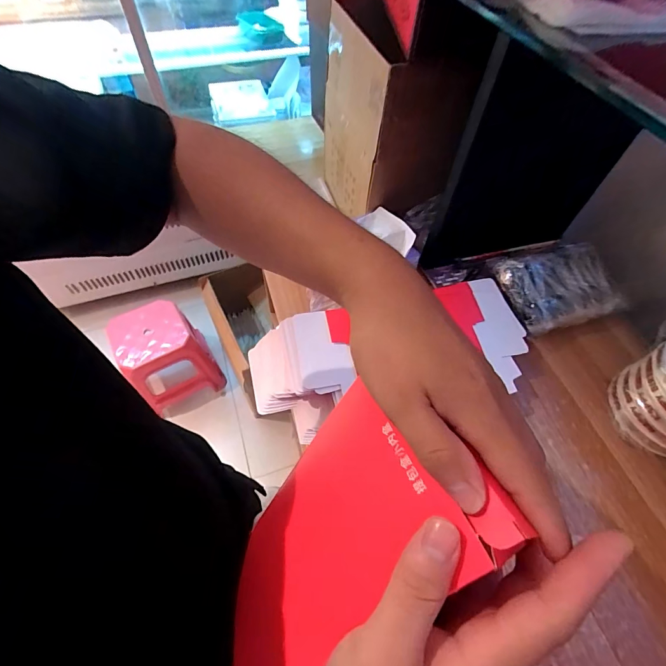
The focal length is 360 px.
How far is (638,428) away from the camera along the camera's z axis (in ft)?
1.67

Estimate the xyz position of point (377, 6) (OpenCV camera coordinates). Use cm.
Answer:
(5.7, -42.1, 46.5)

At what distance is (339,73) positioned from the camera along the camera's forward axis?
63.5 cm

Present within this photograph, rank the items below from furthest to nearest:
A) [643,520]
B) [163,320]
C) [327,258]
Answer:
[163,320] → [643,520] → [327,258]

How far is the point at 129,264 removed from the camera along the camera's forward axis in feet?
4.59

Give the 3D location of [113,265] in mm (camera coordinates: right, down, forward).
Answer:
(-846, -258, 1389)

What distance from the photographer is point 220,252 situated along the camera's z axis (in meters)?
1.52

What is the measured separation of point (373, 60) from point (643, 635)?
78.3 centimetres

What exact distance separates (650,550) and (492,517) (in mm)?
487

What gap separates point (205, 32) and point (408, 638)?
4.947 ft

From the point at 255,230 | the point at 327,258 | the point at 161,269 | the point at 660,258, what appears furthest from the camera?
the point at 161,269

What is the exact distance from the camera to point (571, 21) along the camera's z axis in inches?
9.55

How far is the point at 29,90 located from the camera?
0.19 m

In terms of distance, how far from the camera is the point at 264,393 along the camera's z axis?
529mm

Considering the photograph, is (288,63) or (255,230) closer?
(255,230)

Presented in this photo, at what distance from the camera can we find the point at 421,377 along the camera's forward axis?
16.3cm

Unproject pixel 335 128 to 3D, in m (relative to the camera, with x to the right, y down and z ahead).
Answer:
(0.006, -0.422, 0.743)

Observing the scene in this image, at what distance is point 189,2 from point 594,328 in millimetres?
1803

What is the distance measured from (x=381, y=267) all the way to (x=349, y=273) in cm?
1.7

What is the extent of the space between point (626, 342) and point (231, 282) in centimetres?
113.8

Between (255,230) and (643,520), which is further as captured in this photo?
(643,520)

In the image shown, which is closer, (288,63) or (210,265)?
(288,63)

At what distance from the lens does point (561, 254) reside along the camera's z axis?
627mm
